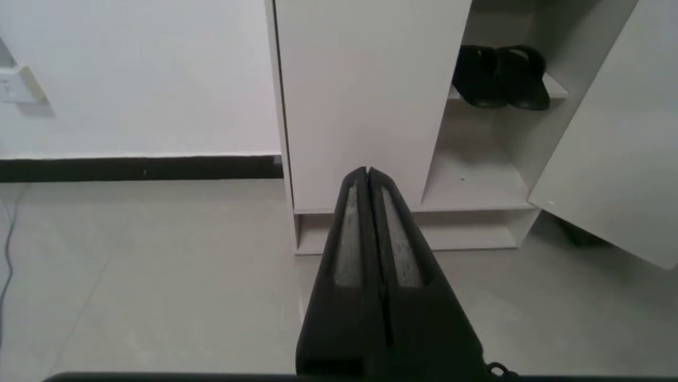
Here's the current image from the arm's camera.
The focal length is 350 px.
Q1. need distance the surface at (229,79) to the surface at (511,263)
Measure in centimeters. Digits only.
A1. 70.5

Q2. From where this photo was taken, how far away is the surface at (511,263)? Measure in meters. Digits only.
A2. 0.739

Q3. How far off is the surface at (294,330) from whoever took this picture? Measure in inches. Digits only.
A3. 24.5

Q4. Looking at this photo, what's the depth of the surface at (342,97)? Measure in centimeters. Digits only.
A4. 47.7

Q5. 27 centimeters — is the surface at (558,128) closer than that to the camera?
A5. No

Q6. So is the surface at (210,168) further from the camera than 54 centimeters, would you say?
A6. Yes

